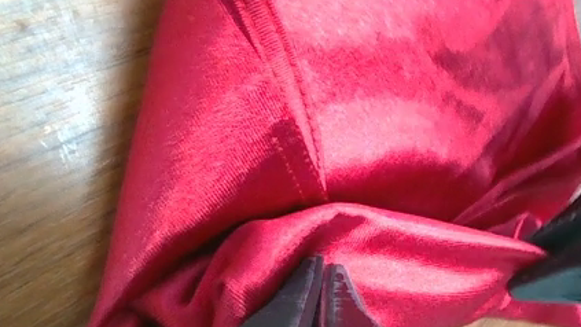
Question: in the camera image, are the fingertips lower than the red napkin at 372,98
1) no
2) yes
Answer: 2)

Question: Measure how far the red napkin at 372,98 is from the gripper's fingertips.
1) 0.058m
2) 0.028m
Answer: 1)

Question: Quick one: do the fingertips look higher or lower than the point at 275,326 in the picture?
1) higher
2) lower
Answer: 1)

